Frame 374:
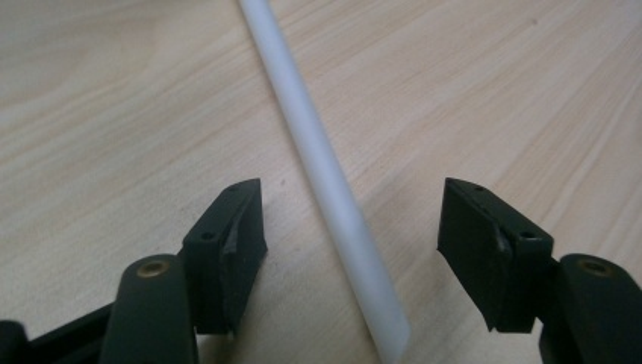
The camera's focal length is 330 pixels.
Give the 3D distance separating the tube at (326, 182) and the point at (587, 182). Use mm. The straight-line distance between the tube at (326, 182) and the point at (587, 182) is 121 millimetres.
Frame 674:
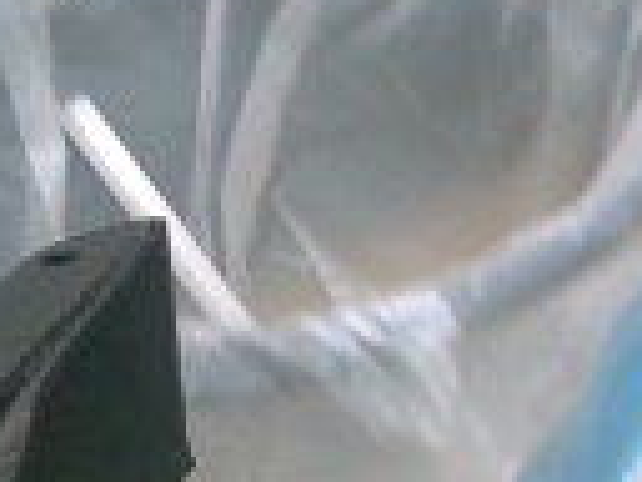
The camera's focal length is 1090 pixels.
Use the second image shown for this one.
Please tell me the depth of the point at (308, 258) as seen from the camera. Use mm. The distance from the camera to the point at (308, 258) is 400 millimetres.
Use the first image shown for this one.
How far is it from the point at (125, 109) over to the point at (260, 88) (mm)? The 3D distance between the point at (125, 109) and the point at (260, 88) comes to 51 millimetres.
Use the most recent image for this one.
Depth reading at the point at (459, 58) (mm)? The z-distance from the camera to the point at (459, 58) is 328 millimetres.
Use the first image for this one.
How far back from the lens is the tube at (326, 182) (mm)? Measured from the camera, the tube at (326, 182) is 119 millimetres away.
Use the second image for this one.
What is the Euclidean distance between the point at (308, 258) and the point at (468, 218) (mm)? Going straight from the point at (308, 258) to the point at (468, 218) covers 73 millimetres.
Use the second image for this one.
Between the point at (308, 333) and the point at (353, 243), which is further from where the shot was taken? Of the two, the point at (353, 243) and the point at (308, 333), the farther is the point at (353, 243).
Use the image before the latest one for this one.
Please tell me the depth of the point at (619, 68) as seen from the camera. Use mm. The photo places the point at (619, 68) at a depth of 185 millimetres.
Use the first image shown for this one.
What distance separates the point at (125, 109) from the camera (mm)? Seen from the camera, the point at (125, 109) lies at a depth of 122 millimetres.
